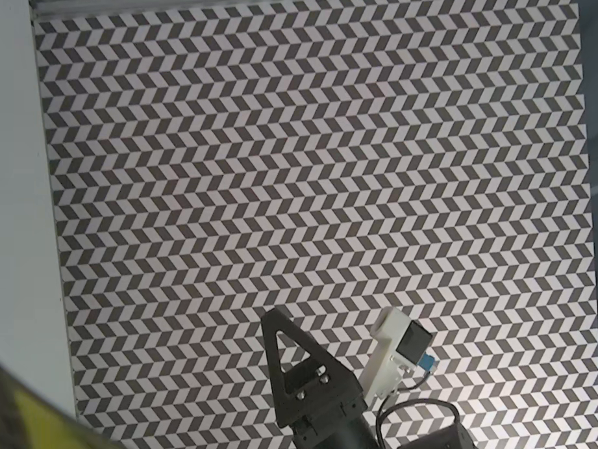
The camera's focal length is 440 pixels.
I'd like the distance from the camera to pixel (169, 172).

Roughly 808 millimeters from the viewpoint.

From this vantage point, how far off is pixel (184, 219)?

About 800 millimeters.

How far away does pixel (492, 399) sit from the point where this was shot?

Approximately 769 millimeters.

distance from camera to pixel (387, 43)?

The camera is 832 millimeters from pixel (387, 43).

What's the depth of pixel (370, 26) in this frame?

Roughly 835 millimeters.

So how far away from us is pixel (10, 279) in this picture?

624 millimeters or so.

